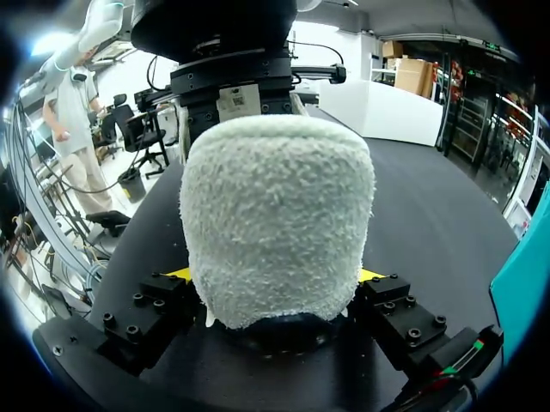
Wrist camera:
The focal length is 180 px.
Input: camera to the spot at pixel column 230, row 106 distance pls
Report lengths in mm.
Output: 107 mm
Input: dist the spot at pixel column 290, row 85 to the spot at pixel column 397, row 227, in mm?
Output: 167 mm
Input: does the spot at pixel column 397, row 227 exceed 97 mm in distance from the camera
Answer yes or no.
Output: yes
